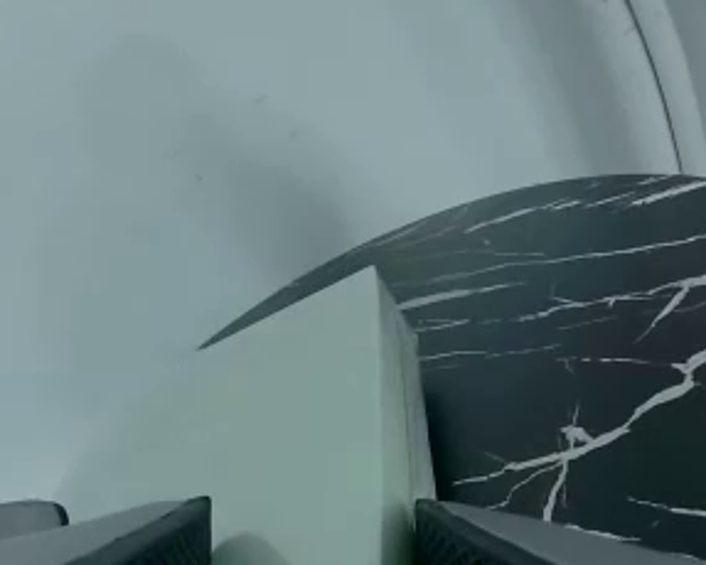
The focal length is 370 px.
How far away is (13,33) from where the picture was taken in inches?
15.87

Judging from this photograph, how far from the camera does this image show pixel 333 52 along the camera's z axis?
59.0 centimetres

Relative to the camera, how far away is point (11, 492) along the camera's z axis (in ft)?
1.52

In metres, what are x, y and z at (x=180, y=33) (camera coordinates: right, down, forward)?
(-0.259, -0.406, 0.504)

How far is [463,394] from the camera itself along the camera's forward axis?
0.19 meters

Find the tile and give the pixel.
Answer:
[308,445]

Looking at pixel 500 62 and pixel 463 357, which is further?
pixel 500 62

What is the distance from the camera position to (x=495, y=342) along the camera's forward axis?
21.9cm

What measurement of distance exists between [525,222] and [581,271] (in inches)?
5.03

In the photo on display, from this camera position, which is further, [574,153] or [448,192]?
[574,153]

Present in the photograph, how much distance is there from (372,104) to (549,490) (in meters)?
0.63

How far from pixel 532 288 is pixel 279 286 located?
0.44 metres

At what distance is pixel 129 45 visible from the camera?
1.571ft

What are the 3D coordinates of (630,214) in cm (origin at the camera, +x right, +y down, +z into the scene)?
(22.1, -5.8, 26.7)

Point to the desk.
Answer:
(702, 372)

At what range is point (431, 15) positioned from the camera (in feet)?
2.09

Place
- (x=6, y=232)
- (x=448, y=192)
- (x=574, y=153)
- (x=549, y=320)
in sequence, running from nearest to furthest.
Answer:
(x=549, y=320)
(x=6, y=232)
(x=448, y=192)
(x=574, y=153)

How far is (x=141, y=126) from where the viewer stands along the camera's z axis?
0.51 meters

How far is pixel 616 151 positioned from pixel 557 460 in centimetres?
85.5
